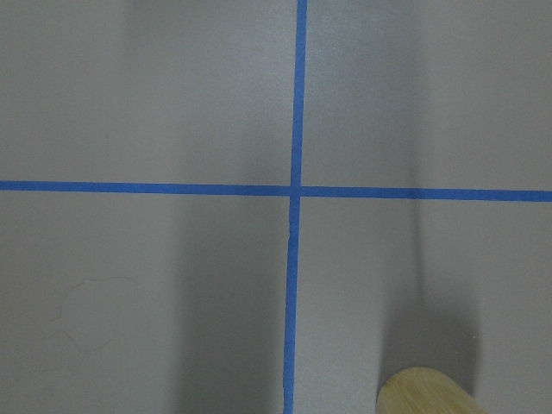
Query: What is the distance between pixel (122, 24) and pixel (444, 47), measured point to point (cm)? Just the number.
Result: 33.2
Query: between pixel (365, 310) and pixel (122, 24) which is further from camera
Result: pixel (122, 24)
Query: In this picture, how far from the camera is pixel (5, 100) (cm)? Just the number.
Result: 42.9
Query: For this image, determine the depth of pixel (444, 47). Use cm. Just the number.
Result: 38.7
